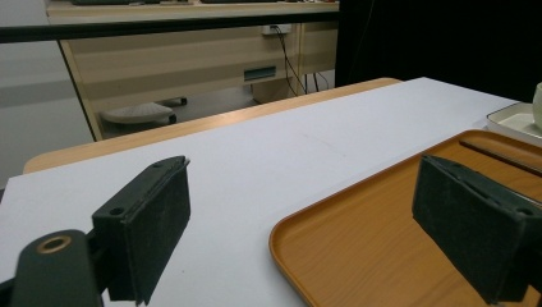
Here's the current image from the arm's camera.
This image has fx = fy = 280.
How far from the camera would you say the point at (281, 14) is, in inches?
About 47.0in.
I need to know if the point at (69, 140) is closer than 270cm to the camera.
Yes
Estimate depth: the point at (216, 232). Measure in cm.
The camera is 24.6cm from the point at (216, 232).
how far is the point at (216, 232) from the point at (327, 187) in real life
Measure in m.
It's about 0.128m.
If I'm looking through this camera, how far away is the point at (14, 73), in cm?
About 100.7cm.
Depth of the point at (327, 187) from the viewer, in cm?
I'd say 30.2cm.
